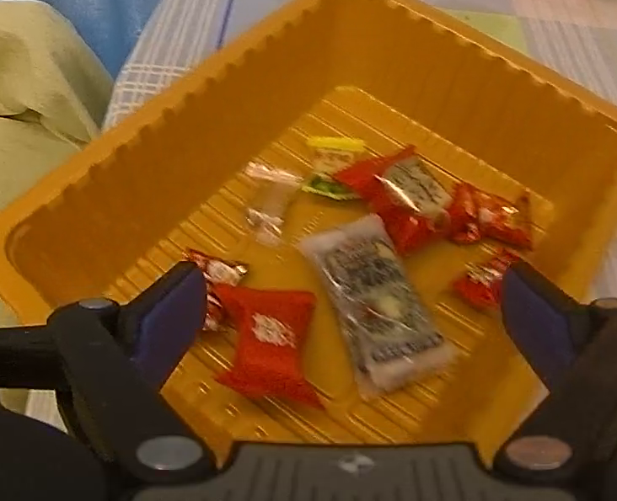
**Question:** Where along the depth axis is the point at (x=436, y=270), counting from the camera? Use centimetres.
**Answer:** About 32.3 cm.

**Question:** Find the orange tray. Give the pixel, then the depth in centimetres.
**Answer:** (x=169, y=127), 29.5 cm

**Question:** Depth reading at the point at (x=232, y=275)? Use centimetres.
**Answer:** The point at (x=232, y=275) sits about 30.1 cm away.

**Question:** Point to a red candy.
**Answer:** (x=266, y=350)

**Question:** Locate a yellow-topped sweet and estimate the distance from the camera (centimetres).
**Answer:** (x=334, y=148), 34.8 cm

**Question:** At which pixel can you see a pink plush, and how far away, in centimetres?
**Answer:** I can't see the pink plush here.

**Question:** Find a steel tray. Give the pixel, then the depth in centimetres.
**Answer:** I don't see any steel tray in this image.

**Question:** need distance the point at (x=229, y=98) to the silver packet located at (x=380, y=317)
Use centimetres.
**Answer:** ~13.6 cm

